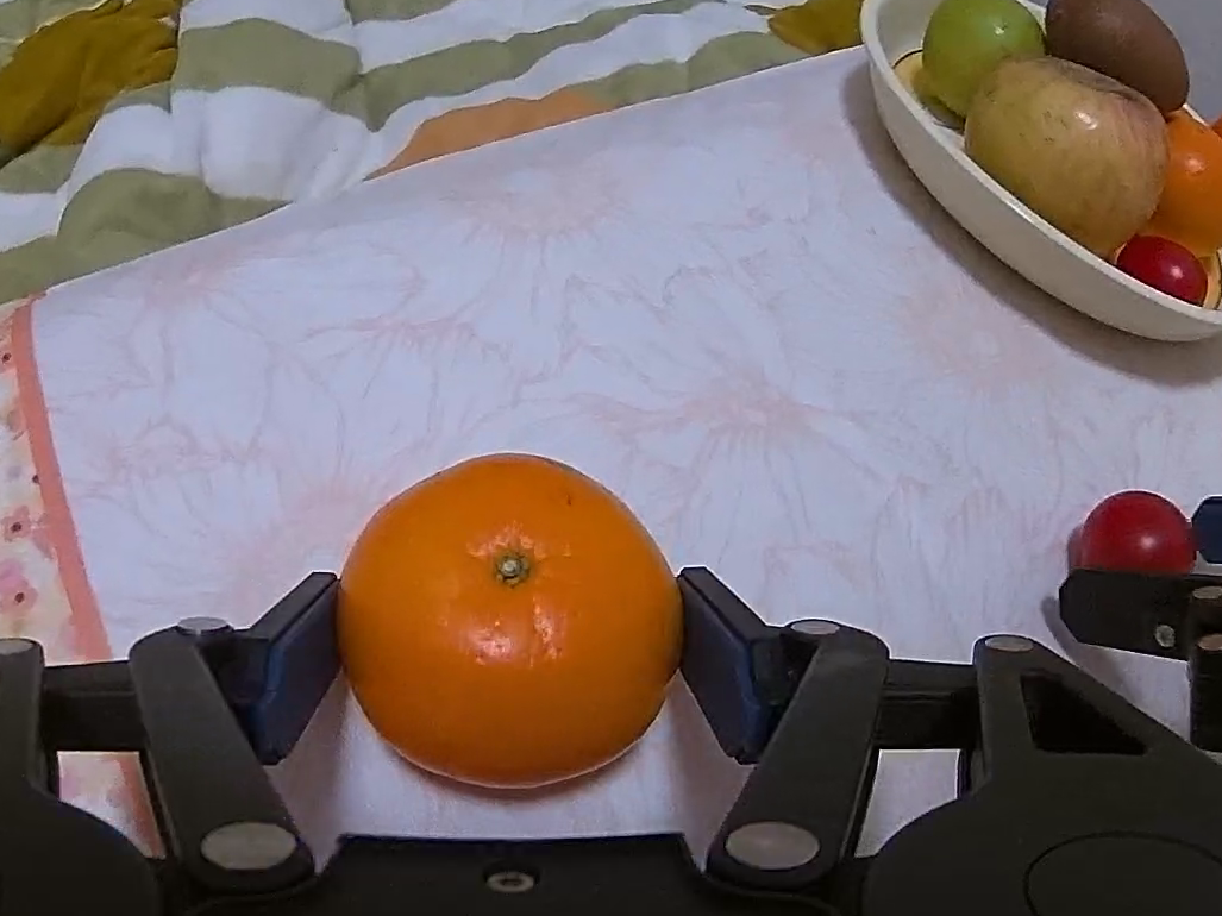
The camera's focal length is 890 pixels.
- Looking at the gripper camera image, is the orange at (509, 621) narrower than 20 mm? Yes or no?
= no
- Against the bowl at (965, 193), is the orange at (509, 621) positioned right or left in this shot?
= left
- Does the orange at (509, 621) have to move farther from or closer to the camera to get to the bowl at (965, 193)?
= farther
